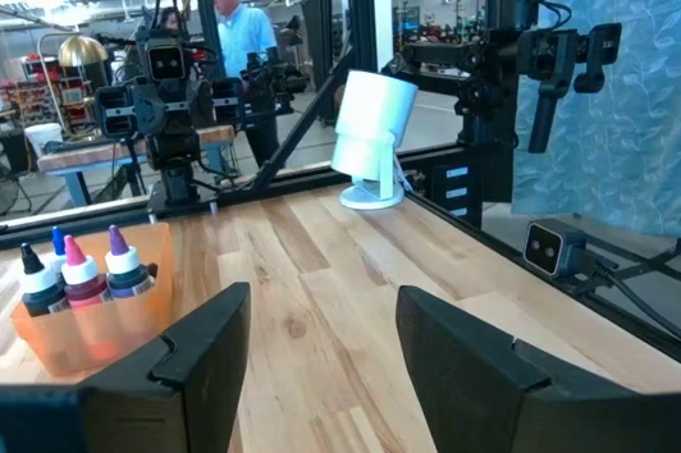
How far must the arm move sideways so the gripper is aligned with the orange tray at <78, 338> in meters? Estimate: 0.198 m to the left.
How far must the arm move sideways so the gripper is aligned with the bottle at <44, 301> in meters? Estimate: 0.223 m to the left.
How far must the arm move sideways so the gripper is aligned with the white cap at <120, 262> in meters? Estimate: 0.161 m to the left.
Question for the scene: gripper goes 0.088 m ahead in its facing direction — is the bottle at <44, 301> still beyond it? Yep.
